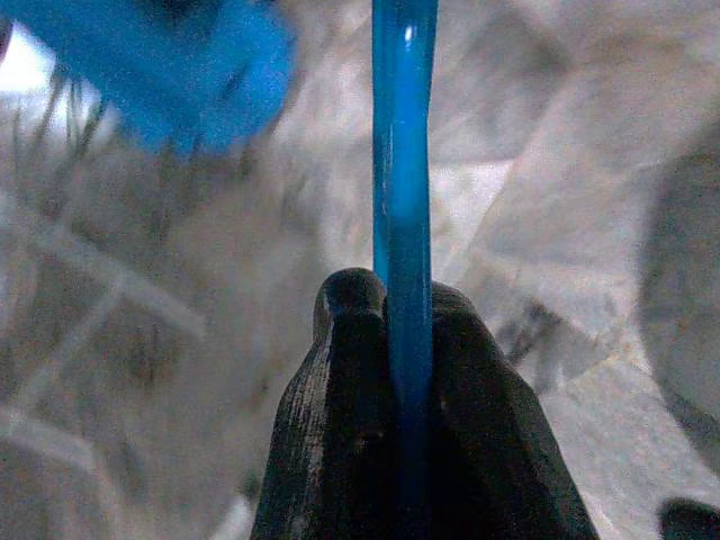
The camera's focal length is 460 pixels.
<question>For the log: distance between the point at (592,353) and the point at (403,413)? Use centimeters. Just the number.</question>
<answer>66.0</answer>
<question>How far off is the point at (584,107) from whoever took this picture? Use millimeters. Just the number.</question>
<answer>748</answer>
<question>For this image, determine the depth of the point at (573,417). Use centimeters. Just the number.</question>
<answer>62.4</answer>
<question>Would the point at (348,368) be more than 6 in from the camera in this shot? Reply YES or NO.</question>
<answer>NO.</answer>
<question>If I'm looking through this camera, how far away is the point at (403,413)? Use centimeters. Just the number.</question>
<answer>6.4</answer>
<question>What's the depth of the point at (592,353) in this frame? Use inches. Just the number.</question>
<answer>25.1</answer>
